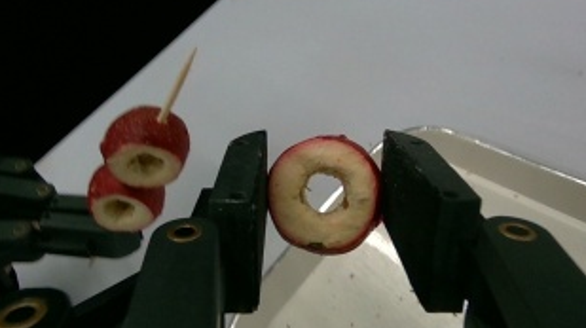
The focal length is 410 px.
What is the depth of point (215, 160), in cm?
29.5
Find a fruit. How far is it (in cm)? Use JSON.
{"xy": [330, 232], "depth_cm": 8.2}
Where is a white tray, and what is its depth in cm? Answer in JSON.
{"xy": [342, 315], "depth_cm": 18.2}
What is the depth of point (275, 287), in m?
0.195
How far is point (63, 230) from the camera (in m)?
0.179
